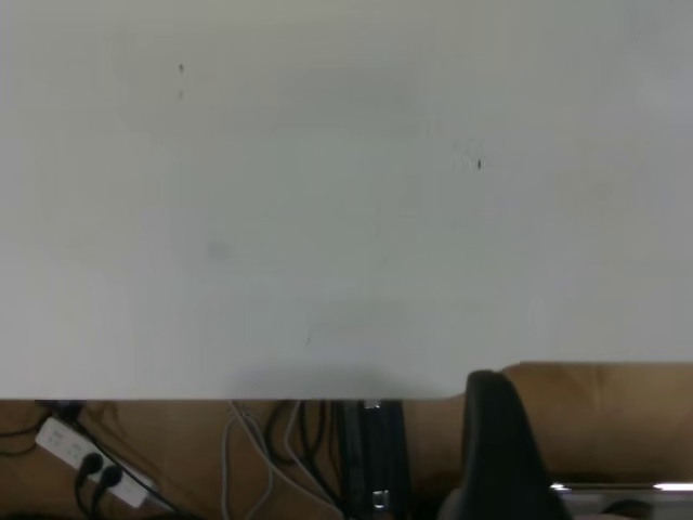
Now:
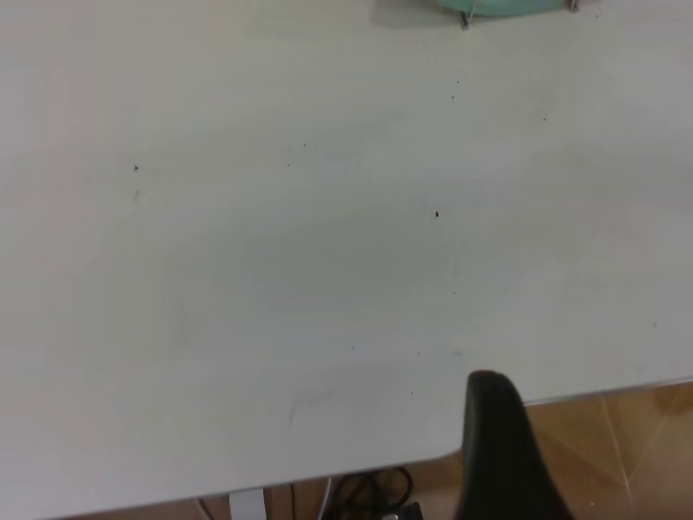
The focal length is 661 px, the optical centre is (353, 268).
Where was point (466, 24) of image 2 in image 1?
out of view
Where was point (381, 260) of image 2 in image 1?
[418, 202]
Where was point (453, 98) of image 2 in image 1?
[520, 37]
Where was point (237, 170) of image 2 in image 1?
[286, 84]
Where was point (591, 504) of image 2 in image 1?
[559, 407]
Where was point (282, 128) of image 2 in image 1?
[337, 43]
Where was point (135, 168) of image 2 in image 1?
[183, 66]
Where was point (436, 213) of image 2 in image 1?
[478, 163]
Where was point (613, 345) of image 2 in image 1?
[625, 319]
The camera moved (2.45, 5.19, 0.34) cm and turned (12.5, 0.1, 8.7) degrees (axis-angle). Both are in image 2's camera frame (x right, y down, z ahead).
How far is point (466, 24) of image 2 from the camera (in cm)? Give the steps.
In image 1: out of view, so can't triangulate
Depth ≈ 50.0 cm
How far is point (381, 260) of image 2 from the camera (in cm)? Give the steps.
In image 1: (418, 202)
Lens distortion: small
Without the rotation = (418, 202) rotated by (-12.5, -0.1, -8.7) degrees = (417, 337)
Shift in y = 337 - 260 = 77 px
Pixels from centre = 337 - 268 = 69 px
Depth = (focal length · move down - pixels from centre · move ahead) / shift = (661 · 5.19 - 69 · 0.34) / 77 = (3430.59 - 23.46) / 77 = 3407.13 / 77 = 44.2 cm
